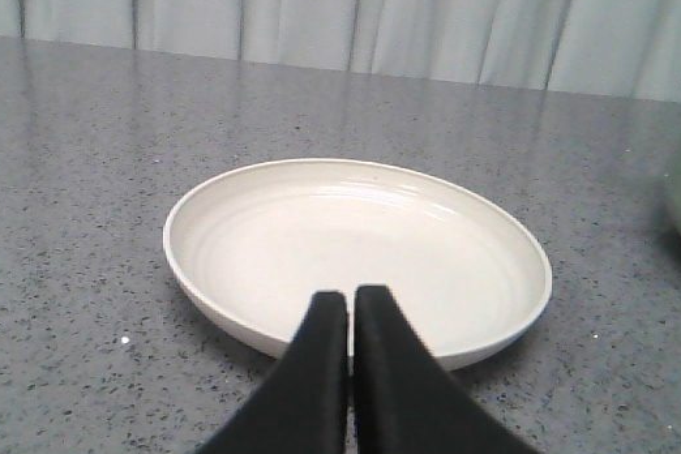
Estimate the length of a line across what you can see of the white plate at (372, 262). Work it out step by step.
Actual size: about 18.8 cm
Opposite edges: (163, 247), (551, 276)
Apparent size = sqrt((551 - 163)^2 + (276 - 247)^2) = 389 px
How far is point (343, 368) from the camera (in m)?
0.09
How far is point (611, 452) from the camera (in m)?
0.26
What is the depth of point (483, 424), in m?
0.07
